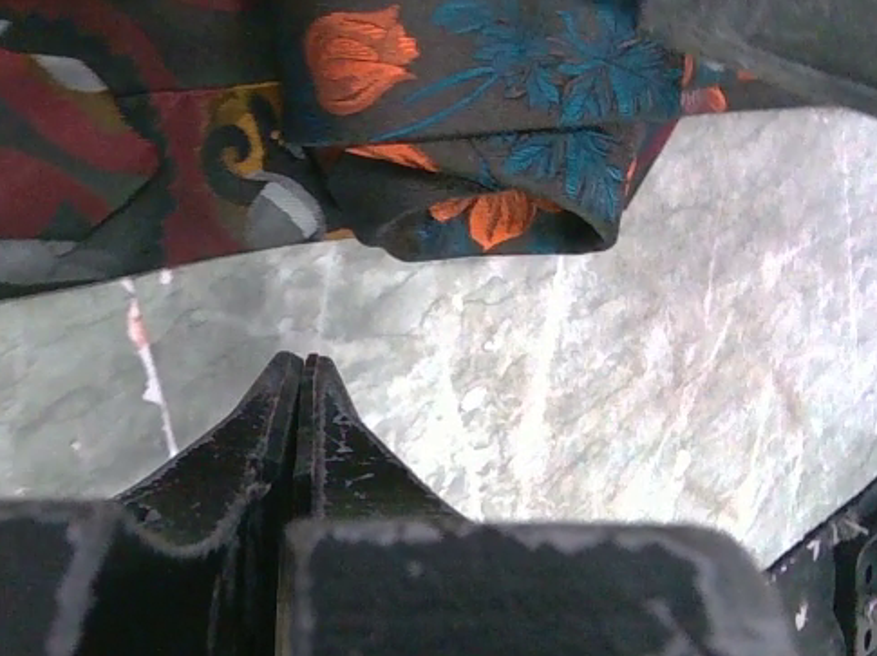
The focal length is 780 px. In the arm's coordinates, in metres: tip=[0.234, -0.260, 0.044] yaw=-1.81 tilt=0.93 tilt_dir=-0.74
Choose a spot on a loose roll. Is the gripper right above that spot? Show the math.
Loose roll: at (476, 73)
Going straight down, the gripper lands at: (233, 340)
Gap right in the picture ≈ 0.019 m
Gap up in the picture ≈ 0.054 m
Picture right, in the arm's axes = (cos(yaw), sin(yaw)) = (cos(-1.81), sin(-1.81)) = (-0.237, -0.972)
Picture up, in the arm's axes = (-sin(yaw), cos(yaw)) = (0.972, -0.237)
Move = gap right · picture right + gap up · picture up = 0.019 · (-0.237, -0.972) + 0.054 · (0.972, -0.237) = (0.048, -0.031) m
New position = tip + move = (0.234, -0.260) + (0.048, -0.031) = (0.282, -0.291) m
Length of the move = √(0.048² + (-0.031)²) = 0.057 m
Lined up (within 0.02 m)? 0.057 ≥ 0.02, so no
